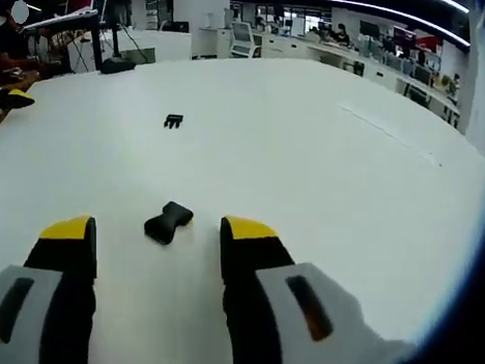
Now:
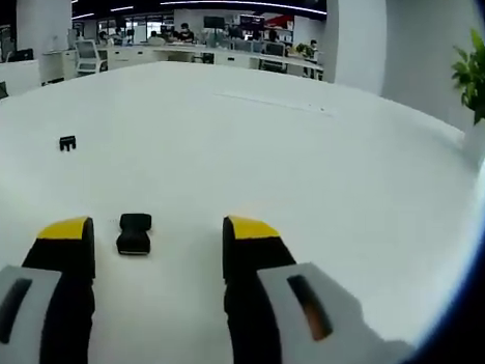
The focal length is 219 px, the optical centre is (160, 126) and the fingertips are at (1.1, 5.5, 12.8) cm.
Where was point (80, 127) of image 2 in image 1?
[194, 108]
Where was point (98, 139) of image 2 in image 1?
[204, 124]
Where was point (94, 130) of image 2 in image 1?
[205, 114]
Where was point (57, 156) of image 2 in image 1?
[159, 130]
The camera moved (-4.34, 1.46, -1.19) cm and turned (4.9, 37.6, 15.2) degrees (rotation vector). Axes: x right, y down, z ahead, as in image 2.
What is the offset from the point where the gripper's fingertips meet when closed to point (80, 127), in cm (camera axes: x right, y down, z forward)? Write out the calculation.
Match in image 1: (194, 108)
Lens distortion: too large to triangulate
Estimated depth ~ 29.3 cm
Right of the camera ~ -11.2 cm
Down from the camera ~ 0.0 cm
From the fingertips = (right, down, depth) - fingertips = (-11.2, 0.0, 29.3) - (1.1, 5.5, 12.8) = (-12.3, -5.5, 16.5) cm
Would the fingertips close on that exact spot? no
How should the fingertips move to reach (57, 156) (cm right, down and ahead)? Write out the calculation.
Match in image 1: (159, 130)
Lens distortion: too large to triangulate
Estimated depth ~ 21.9 cm
Right of the camera ~ -11.2 cm
Down from the camera ~ 3.2 cm
From the fingertips = (right, down, depth) - fingertips = (-11.2, 3.2, 21.9) - (1.1, 5.5, 12.8) = (-12.3, -2.3, 9.1) cm
Would the fingertips close on that exact spot? no
